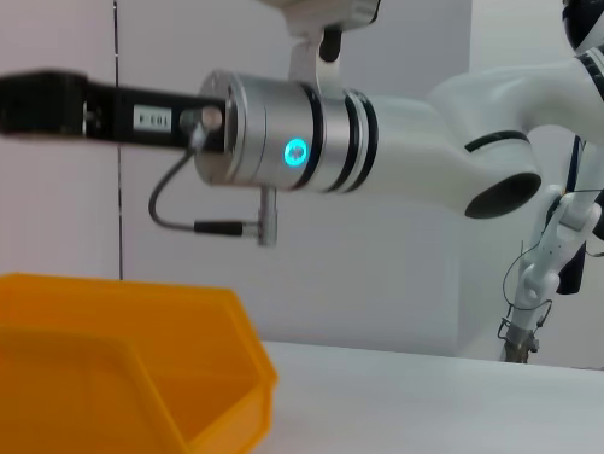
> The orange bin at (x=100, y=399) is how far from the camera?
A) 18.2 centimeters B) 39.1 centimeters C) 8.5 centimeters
B) 39.1 centimeters
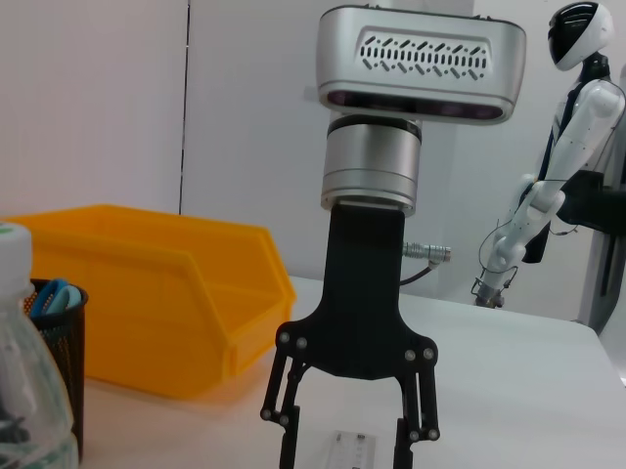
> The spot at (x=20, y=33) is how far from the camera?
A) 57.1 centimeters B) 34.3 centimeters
A) 57.1 centimeters
